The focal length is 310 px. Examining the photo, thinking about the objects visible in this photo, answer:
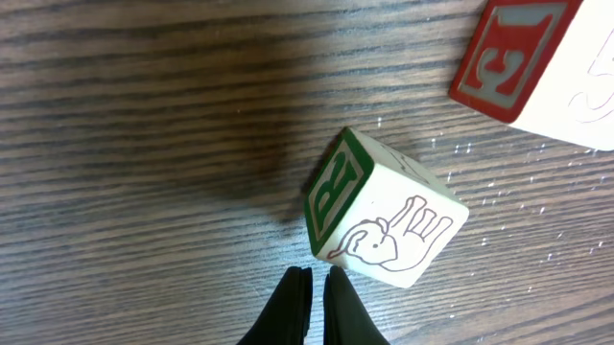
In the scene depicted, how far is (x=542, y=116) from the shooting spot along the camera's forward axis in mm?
69

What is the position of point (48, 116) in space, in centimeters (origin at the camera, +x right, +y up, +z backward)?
(-7.2, 1.6, -8.5)

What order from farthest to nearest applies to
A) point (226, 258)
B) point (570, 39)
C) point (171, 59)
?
point (226, 258) → point (171, 59) → point (570, 39)

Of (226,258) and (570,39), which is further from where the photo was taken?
(226,258)

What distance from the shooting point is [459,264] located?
0.128 m

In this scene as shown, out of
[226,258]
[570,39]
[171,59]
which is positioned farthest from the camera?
[226,258]

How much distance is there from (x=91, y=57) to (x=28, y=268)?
0.079m

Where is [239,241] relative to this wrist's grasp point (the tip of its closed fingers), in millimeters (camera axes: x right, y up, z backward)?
(-23, 10, -15)

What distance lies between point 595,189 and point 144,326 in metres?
0.184

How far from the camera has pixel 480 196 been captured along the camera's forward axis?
114mm

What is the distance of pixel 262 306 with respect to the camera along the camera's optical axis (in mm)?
126

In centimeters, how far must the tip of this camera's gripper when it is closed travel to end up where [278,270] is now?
2.6

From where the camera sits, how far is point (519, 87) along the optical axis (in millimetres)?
69

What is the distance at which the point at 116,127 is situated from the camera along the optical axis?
89 millimetres

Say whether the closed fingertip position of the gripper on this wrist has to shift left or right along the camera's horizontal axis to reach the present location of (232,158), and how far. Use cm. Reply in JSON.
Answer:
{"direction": "left", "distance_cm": 2.2}

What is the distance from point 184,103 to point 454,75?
79mm

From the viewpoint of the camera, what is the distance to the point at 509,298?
0.463ft

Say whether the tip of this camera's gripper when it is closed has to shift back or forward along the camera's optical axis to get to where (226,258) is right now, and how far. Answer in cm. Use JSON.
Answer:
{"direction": "forward", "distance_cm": 1.8}

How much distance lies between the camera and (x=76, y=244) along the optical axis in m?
0.104

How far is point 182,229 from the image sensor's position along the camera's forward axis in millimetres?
106

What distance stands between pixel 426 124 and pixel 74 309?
0.143 metres

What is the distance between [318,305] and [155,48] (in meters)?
0.109

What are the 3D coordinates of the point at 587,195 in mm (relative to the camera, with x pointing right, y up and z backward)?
(108, -8, -119)

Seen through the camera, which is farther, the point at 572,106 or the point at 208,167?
the point at 208,167

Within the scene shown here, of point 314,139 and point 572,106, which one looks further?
point 314,139

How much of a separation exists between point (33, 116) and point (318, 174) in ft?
0.270

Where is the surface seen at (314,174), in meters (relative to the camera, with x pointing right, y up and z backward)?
(0.002, -0.001, -0.102)
